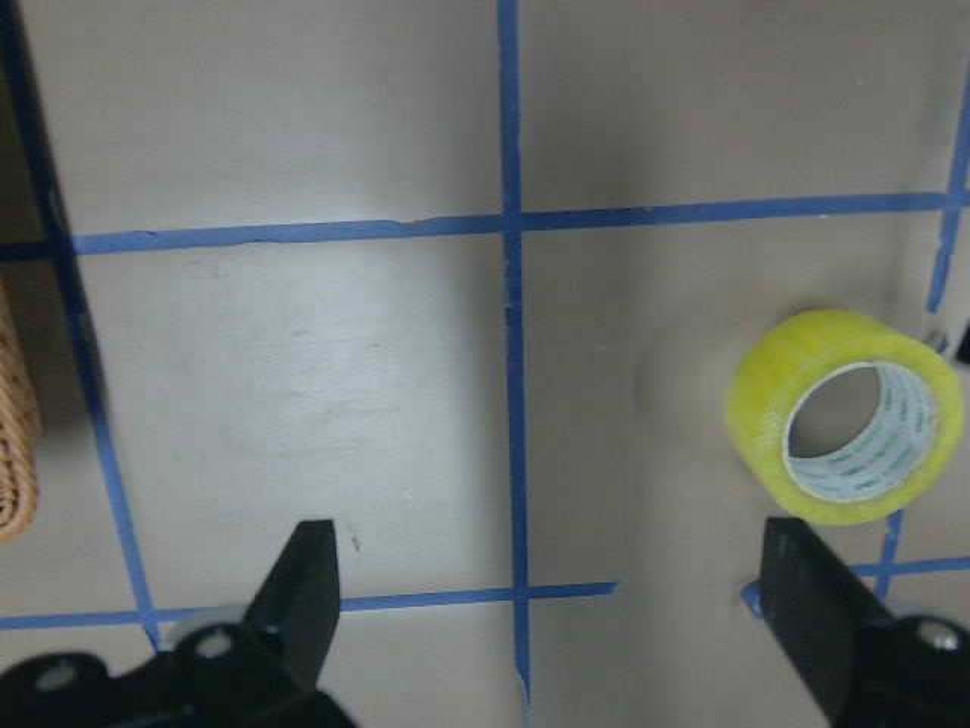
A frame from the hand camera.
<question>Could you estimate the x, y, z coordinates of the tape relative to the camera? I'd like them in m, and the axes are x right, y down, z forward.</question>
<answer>(0.209, 0.068, 0.403)</answer>
